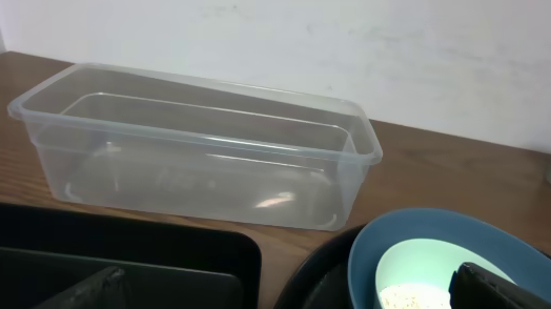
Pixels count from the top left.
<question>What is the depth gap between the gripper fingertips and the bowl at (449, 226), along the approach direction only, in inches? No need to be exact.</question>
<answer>8</answer>
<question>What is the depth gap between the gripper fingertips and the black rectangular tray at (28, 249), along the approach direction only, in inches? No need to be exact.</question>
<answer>6</answer>
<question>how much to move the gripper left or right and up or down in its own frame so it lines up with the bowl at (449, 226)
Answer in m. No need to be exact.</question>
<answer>right: 0.15 / down: 0.12</answer>
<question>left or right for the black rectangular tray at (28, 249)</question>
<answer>left</answer>
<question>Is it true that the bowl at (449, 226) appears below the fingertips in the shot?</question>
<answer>no</answer>
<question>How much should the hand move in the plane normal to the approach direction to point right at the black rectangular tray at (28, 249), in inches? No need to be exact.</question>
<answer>left: 8 / down: 4</answer>
